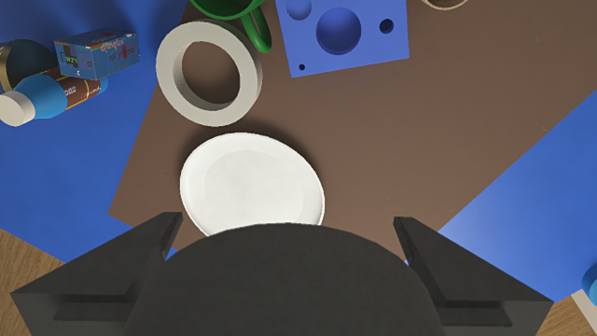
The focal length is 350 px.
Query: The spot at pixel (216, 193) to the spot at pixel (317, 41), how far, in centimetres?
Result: 26.0
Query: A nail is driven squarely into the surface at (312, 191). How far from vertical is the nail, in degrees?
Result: 16
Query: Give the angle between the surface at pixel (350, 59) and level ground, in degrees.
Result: 1
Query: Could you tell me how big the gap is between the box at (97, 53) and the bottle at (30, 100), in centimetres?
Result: 1.9
